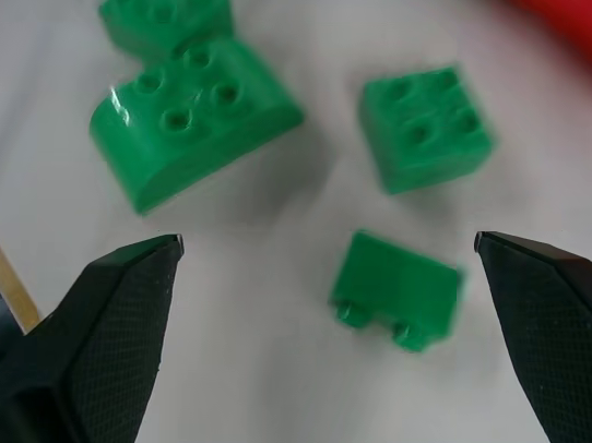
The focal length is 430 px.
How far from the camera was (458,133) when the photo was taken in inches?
5.31

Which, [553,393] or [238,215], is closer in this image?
[553,393]

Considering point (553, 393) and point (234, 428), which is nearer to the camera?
point (553, 393)

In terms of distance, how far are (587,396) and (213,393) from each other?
3.64 inches

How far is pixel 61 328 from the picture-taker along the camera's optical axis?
63 mm

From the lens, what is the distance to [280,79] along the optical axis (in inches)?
6.42

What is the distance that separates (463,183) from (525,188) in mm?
21

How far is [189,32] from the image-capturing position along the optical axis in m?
0.147

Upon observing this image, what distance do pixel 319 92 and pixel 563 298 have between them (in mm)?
115

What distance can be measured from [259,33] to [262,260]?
0.307ft

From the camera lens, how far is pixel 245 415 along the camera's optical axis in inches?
4.80

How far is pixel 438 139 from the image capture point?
134mm

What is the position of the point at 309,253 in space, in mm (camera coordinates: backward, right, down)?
(-138, 4, 10)

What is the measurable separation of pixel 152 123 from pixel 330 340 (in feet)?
0.279

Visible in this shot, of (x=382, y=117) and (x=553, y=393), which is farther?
(x=382, y=117)

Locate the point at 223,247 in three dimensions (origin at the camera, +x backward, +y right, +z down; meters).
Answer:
(-0.141, -0.023, 0.008)

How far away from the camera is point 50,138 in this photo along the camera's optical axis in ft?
0.527

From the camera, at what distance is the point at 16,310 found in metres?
0.142

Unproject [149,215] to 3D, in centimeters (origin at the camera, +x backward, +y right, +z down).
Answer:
(-14.7, -4.9, -0.2)

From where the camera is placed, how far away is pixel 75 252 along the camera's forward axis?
0.472 ft

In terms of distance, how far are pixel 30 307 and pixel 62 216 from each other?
3.1 cm
